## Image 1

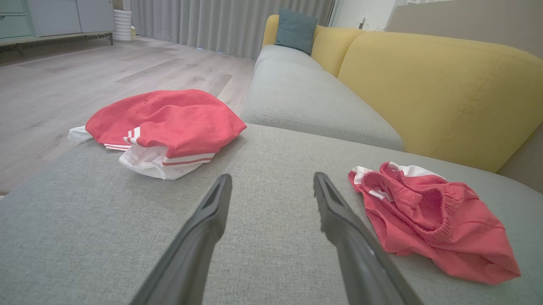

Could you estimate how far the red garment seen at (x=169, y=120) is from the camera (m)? The red garment seen at (x=169, y=120) sits about 0.29 m away.
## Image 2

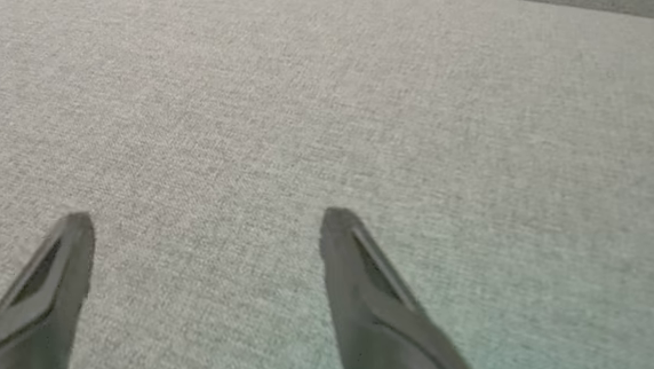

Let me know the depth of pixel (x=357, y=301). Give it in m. 0.09 m, roughly.
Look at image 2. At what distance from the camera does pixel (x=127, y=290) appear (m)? Pixel (x=127, y=290) sits about 0.13 m away.
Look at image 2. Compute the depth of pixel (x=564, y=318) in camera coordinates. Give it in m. 0.14 m or so.
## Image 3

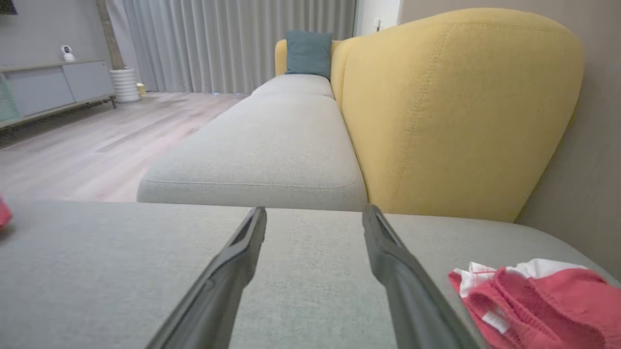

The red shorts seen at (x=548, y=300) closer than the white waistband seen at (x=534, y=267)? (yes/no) yes
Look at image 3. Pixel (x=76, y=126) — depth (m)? 1.99 m or so.
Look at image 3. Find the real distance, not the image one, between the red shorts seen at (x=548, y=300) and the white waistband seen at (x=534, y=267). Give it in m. Roughly 0.07 m.
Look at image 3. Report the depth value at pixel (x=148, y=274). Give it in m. 0.26 m.
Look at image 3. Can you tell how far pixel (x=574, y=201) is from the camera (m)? The camera is 0.39 m from pixel (x=574, y=201).
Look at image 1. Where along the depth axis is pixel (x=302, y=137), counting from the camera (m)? Pixel (x=302, y=137) sits about 0.46 m away.
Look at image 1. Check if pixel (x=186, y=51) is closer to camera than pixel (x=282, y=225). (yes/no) no
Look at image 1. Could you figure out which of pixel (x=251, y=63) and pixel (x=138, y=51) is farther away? Looks like pixel (x=251, y=63).
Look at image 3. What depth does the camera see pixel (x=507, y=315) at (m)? About 0.18 m.
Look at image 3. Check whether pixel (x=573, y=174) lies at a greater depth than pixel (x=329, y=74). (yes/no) no
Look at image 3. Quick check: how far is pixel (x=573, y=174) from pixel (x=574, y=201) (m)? Estimated: 0.05 m.
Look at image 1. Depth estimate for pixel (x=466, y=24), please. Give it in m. It's roughly 0.88 m from the lens.
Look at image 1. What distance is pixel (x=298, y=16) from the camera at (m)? 2.42 m.
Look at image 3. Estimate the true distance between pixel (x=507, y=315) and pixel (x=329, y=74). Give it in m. Somewhere around 2.60 m.
